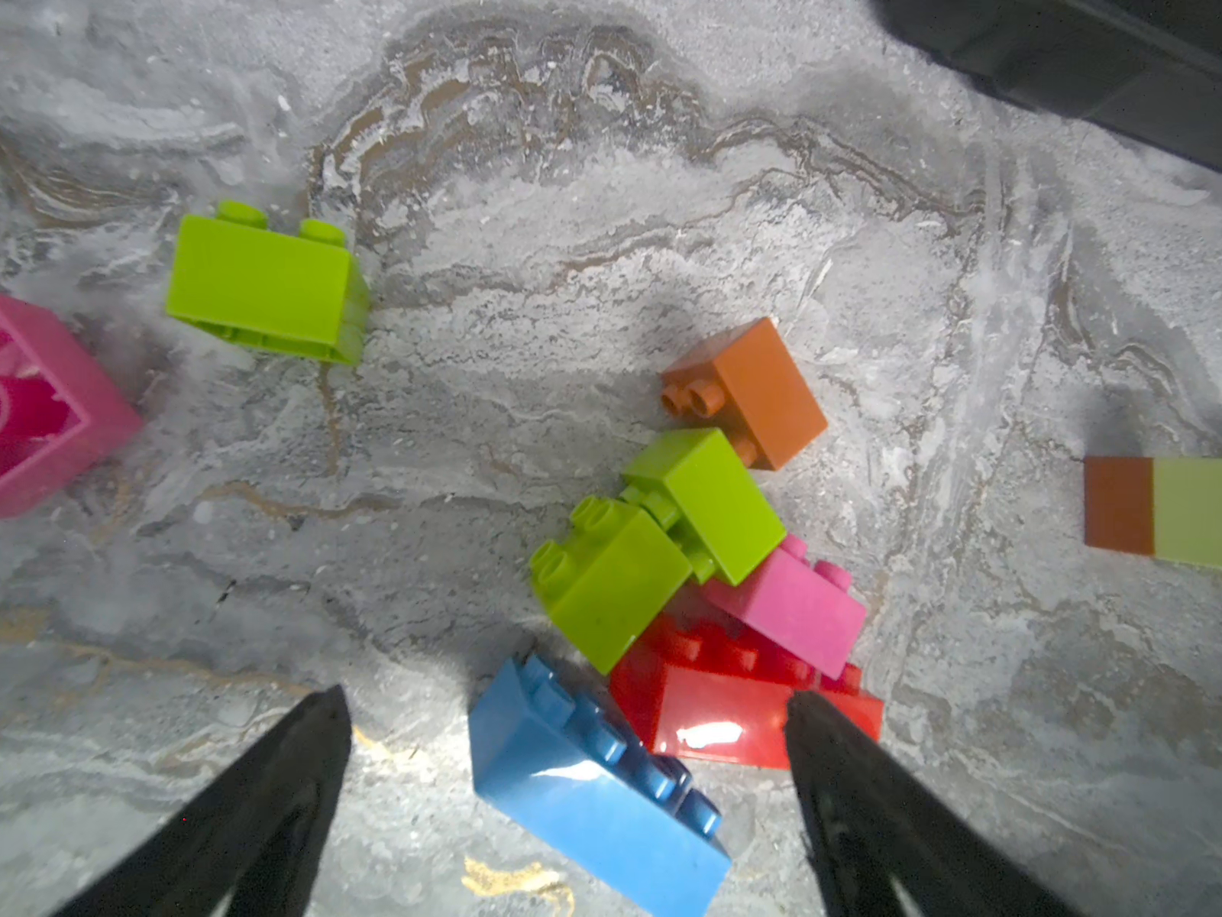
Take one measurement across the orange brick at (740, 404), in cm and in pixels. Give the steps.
Actual span ≈ 3.3 cm
Opposite edges: (710, 349), (777, 470)
Span in the image = √((777 - 710)² + (470 - 349)²) = 138 px
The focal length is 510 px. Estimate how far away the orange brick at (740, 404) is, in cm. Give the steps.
Depth = focal length · actual span / span in the image = 510 · 3.3 / 138 = 12.2 cm
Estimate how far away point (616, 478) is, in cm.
15.2
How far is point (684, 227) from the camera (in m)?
0.159
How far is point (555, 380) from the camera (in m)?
0.149
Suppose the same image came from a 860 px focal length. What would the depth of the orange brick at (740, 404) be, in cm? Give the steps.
Depth = focal length · actual span / span in the image = 860 · 3.3 / 138 = 20.6 cm
